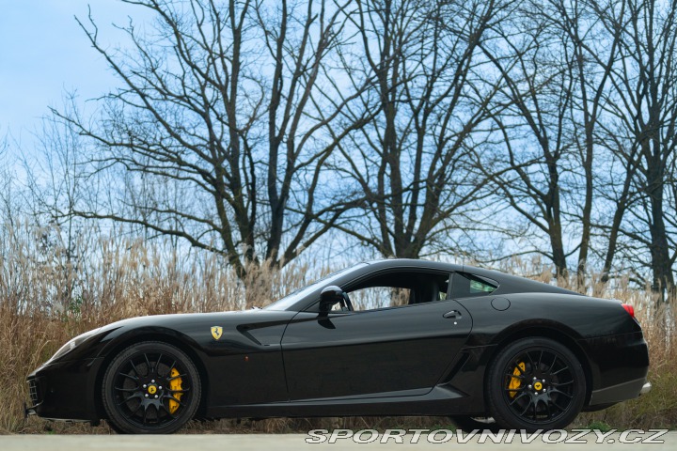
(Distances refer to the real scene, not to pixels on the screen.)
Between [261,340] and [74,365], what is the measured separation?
1.43 metres

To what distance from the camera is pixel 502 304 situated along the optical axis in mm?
7332

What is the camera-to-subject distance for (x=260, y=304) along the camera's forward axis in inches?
509

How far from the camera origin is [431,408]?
6.98 m

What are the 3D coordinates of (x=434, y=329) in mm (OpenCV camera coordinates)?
(769, 829, 7086)

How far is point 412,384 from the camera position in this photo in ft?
23.0

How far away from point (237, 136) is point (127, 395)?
1574 cm

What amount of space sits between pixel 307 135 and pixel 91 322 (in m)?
12.6

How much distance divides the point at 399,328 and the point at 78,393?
98.7 inches

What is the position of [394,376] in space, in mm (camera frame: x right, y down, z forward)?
(438, 1181, 6949)

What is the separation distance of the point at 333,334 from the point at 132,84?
1598cm

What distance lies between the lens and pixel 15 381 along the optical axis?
10.2 metres

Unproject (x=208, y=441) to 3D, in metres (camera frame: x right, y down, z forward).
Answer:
(-0.71, 1.17, 4.82)

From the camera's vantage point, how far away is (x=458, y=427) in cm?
863

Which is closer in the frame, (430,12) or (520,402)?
(520,402)

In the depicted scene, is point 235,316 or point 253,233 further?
point 253,233

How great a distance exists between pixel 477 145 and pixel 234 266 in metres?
11.1

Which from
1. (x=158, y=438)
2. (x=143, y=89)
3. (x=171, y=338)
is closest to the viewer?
(x=158, y=438)

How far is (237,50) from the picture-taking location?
72.8 ft

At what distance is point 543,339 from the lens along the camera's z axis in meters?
7.26

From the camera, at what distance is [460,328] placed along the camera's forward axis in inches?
281

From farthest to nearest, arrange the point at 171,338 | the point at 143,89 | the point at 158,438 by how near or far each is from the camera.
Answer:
the point at 143,89 > the point at 171,338 > the point at 158,438

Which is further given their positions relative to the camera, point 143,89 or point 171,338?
point 143,89
